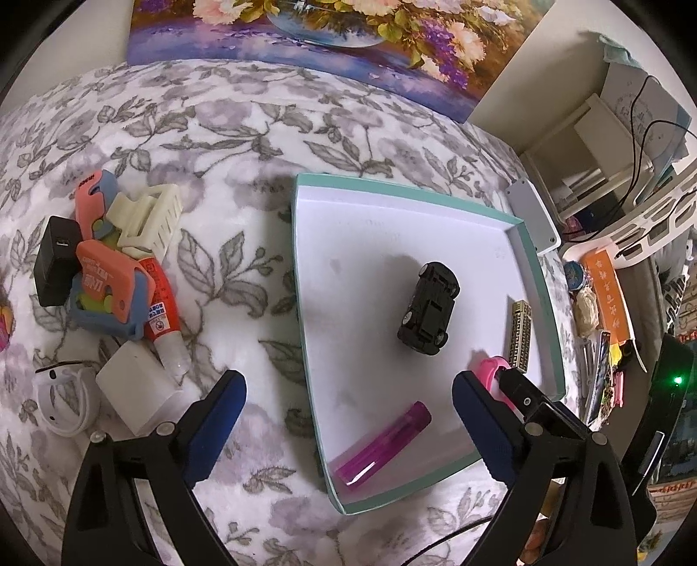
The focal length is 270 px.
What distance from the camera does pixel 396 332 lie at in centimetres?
19.9

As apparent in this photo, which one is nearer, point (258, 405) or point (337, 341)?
point (258, 405)

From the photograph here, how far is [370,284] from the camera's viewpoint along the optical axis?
8.00 inches

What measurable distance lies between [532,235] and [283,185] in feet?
1.132

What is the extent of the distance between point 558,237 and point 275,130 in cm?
38.9

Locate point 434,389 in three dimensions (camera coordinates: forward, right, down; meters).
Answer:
(0.197, 0.070, 0.071)

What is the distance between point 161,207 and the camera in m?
0.135

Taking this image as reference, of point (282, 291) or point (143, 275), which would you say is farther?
point (282, 291)

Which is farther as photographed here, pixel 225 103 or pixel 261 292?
pixel 225 103

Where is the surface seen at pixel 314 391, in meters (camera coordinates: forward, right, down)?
(0.166, -0.021, 0.059)

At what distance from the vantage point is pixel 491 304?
0.820 ft

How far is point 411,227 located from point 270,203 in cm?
12.7

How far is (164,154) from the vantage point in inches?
6.72

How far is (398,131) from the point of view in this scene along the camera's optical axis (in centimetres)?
28.6

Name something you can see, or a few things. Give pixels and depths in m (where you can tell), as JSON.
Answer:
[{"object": "overturned black toy car", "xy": [429, 314], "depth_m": 0.182}, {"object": "black charger", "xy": [57, 266]}, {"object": "pink watch", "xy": [490, 370], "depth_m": 0.204}, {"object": "glue tube", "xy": [164, 314], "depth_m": 0.131}, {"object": "white cable", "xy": [61, 405]}, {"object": "gold-and-black patterned lighter", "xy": [521, 338], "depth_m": 0.235}]

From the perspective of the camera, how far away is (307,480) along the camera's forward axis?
0.147 meters

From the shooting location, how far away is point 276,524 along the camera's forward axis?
0.129 meters

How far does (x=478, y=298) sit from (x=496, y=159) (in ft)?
1.065
